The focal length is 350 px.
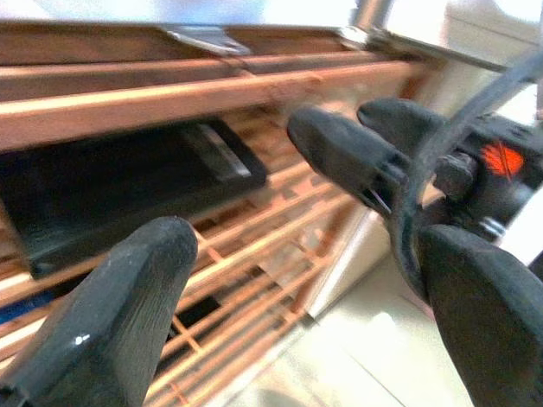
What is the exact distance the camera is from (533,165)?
127 mm

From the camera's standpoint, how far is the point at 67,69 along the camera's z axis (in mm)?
176

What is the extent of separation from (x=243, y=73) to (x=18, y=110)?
0.139 m

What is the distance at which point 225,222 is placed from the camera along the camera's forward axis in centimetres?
39.2

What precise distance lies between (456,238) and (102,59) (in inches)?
8.69

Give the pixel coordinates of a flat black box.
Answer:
(124,181)

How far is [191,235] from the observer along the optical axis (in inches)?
3.82

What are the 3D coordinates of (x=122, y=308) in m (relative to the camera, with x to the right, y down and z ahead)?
(-0.026, 0.018, 0.061)

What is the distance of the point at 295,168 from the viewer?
44.1 centimetres

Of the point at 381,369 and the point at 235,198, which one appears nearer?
the point at 235,198

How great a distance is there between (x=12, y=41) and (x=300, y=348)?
32.14 inches

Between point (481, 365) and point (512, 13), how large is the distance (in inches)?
12.54

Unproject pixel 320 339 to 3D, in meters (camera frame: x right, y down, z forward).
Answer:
(0.120, 0.334, 0.859)

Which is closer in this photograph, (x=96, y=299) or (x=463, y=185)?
(x=96, y=299)

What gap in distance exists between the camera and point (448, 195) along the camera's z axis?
142 millimetres

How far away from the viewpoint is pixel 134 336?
0.216 ft

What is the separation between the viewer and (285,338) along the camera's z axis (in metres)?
0.851

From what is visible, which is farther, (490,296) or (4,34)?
(4,34)
